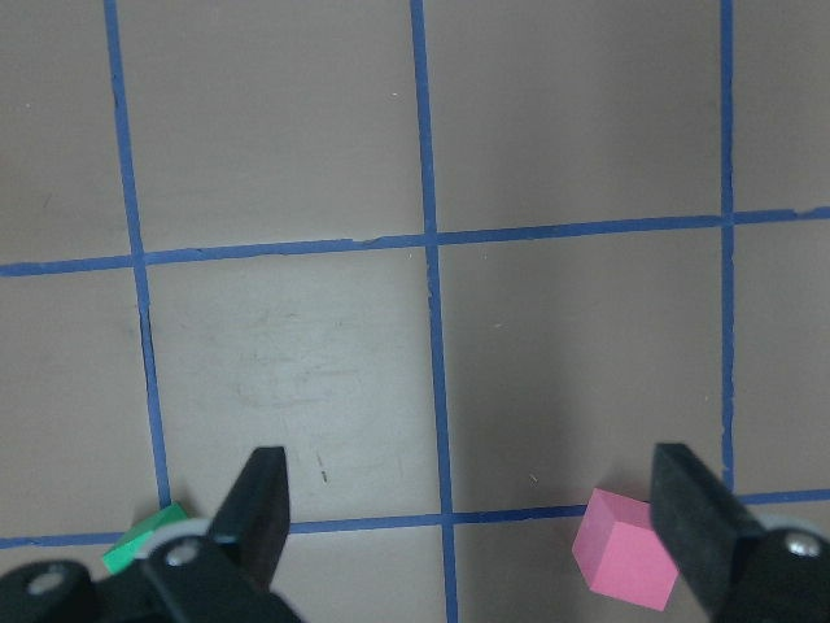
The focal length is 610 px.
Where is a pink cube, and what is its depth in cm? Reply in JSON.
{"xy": [627, 569], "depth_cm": 45.5}
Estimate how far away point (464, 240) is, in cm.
49.0
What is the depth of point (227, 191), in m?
0.485
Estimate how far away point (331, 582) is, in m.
0.523
